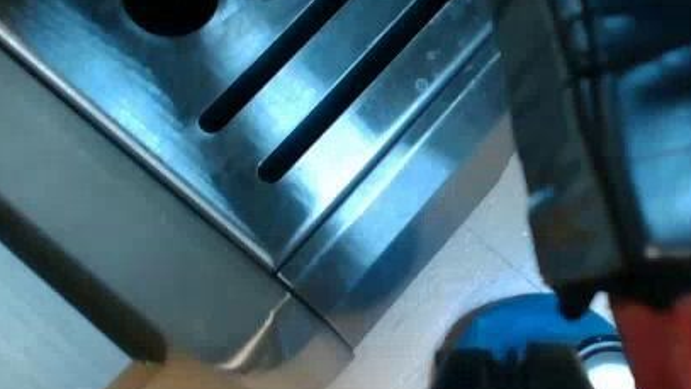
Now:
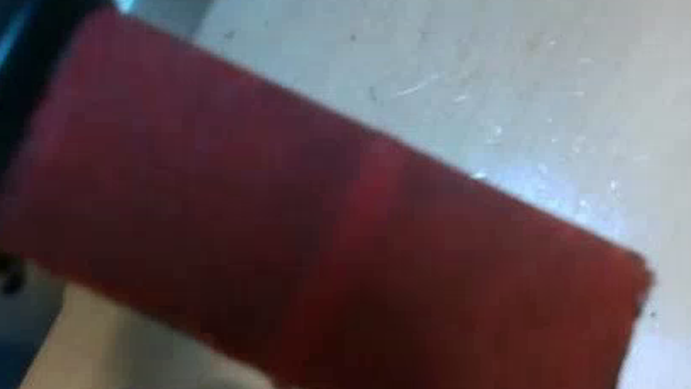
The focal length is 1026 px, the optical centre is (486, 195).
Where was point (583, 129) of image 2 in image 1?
out of view
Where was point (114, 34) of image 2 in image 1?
moved
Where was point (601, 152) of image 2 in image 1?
out of view
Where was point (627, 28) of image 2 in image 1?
out of view
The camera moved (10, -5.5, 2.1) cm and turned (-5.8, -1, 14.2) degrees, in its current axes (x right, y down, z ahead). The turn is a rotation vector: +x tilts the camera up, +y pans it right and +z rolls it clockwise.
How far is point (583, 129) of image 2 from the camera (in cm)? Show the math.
Same point in image 1: out of view, so can't triangulate
Depth by eye: about 27.8 cm
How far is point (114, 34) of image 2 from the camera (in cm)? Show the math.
Same point in image 1: it moved, so can't triangulate
Depth by eye: about 7.3 cm
